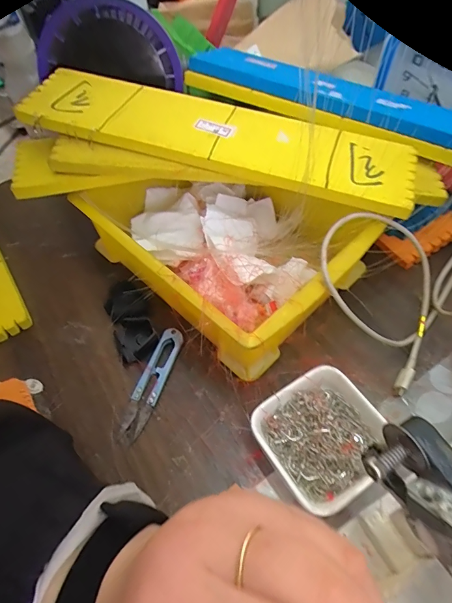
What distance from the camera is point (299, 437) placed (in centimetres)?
27.9

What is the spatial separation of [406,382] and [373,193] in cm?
15.4

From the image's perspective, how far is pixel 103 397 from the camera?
0.321m

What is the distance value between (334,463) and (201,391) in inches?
4.62

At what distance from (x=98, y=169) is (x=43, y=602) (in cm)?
30.1

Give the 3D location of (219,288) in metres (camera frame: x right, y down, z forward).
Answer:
(-0.005, -0.011, 0.329)

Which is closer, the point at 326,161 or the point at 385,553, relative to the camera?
the point at 385,553

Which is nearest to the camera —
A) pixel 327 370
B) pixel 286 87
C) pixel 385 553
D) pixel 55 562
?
pixel 55 562

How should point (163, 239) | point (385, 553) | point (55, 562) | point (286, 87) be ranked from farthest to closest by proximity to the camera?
point (286, 87)
point (163, 239)
point (385, 553)
point (55, 562)

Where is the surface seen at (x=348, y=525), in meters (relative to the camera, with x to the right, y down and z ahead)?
(0.077, 0.141, 0.243)

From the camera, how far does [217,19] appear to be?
56.0 cm

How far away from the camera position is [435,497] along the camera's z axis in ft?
0.499

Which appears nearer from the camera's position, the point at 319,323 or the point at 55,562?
the point at 55,562

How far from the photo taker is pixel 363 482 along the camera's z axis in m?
0.249

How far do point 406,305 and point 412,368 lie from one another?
72 millimetres

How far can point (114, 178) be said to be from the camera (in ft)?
1.143

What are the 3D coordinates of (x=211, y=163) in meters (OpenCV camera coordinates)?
(-0.012, -0.115, 0.322)

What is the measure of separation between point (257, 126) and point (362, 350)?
0.221 meters

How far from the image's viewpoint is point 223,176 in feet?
1.083

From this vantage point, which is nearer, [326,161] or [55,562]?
[55,562]

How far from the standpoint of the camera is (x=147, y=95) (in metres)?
0.380

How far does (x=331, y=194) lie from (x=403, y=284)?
0.128 m

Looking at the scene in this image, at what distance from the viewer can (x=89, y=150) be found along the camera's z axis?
1.102 feet
